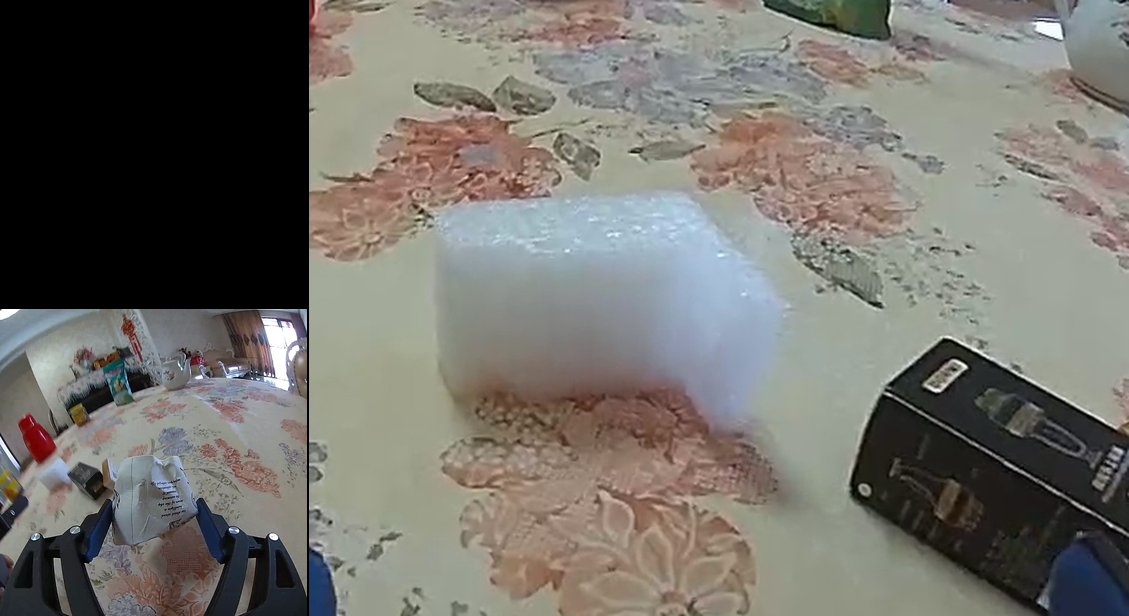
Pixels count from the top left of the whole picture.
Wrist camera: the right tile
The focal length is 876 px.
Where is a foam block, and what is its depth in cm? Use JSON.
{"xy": [603, 302], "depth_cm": 24.4}
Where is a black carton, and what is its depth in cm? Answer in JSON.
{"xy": [1007, 473], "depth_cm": 20.5}
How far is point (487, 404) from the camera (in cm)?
25.2
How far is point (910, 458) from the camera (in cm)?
22.3
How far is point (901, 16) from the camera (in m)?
0.81
